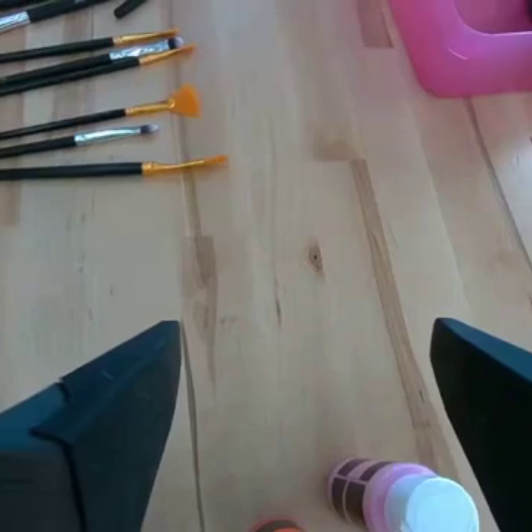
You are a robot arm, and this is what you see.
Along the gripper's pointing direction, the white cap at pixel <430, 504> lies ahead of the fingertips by 2.7 centimetres.
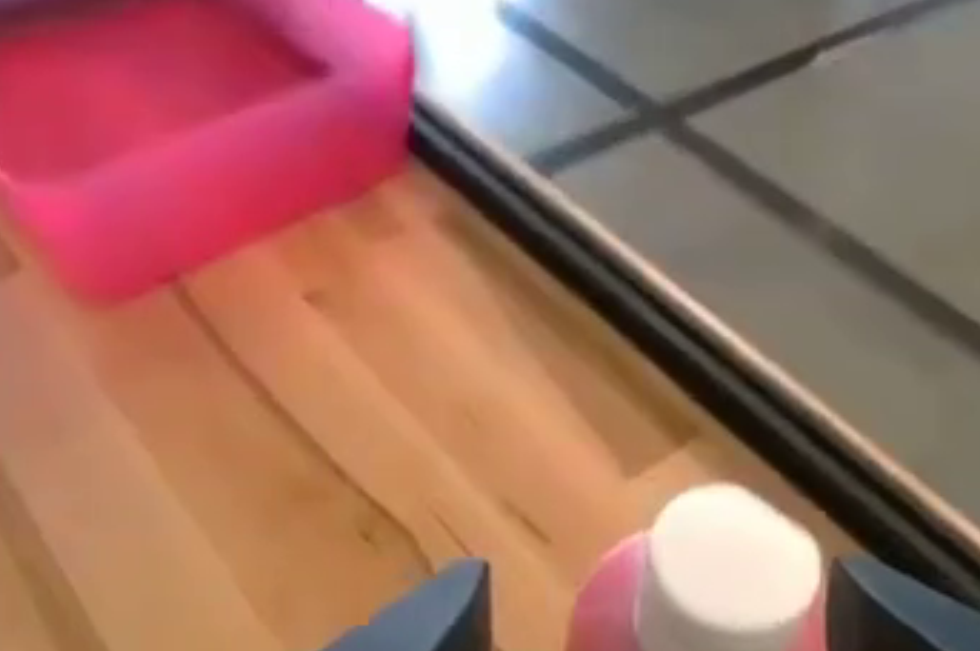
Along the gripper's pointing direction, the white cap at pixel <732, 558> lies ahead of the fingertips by 3.2 centimetres.
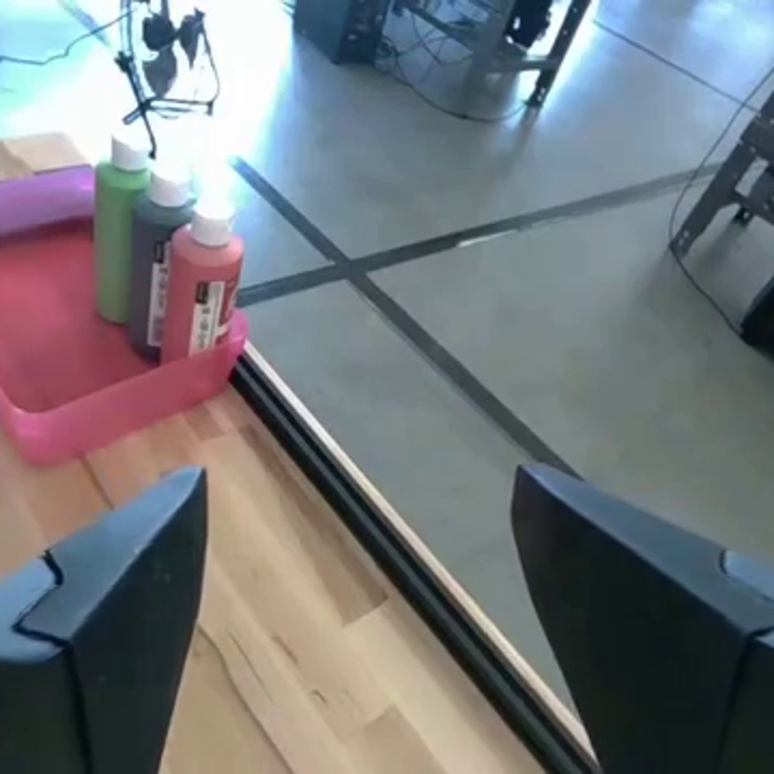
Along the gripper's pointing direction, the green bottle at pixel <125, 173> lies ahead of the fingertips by 41.4 centimetres.
